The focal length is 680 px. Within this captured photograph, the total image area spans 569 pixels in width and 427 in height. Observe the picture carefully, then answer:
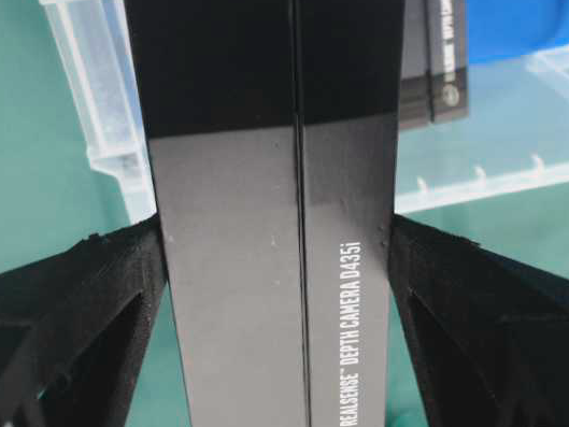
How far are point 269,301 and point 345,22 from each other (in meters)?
0.067

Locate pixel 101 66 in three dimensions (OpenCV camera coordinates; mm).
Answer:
(-79, -63, 292)

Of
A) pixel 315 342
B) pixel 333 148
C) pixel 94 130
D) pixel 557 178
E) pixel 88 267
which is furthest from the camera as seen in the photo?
pixel 557 178

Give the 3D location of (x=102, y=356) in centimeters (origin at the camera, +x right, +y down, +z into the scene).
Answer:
(-3.6, 2.8, 13.4)

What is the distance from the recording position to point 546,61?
1.557 ft

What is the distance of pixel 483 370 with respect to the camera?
0.106 metres

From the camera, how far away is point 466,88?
375 millimetres

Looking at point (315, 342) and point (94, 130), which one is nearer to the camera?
point (315, 342)

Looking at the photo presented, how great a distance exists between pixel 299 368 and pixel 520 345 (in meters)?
0.088

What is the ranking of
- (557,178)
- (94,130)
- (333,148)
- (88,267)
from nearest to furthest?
1. (88,267)
2. (333,148)
3. (94,130)
4. (557,178)

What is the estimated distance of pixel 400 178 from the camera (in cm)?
36.0

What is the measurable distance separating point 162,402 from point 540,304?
53.9cm

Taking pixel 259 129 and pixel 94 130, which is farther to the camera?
pixel 94 130

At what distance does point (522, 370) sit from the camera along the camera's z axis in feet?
0.298

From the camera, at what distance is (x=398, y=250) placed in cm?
15.1

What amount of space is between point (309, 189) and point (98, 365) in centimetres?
5.5

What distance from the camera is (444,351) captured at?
134 mm

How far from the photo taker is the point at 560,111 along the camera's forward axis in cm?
40.7

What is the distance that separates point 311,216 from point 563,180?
9.88 inches

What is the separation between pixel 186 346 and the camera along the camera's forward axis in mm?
165

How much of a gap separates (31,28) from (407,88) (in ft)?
0.785

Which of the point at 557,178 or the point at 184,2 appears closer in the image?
the point at 184,2

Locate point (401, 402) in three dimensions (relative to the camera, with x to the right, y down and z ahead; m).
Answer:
(0.109, 0.176, 0.641)
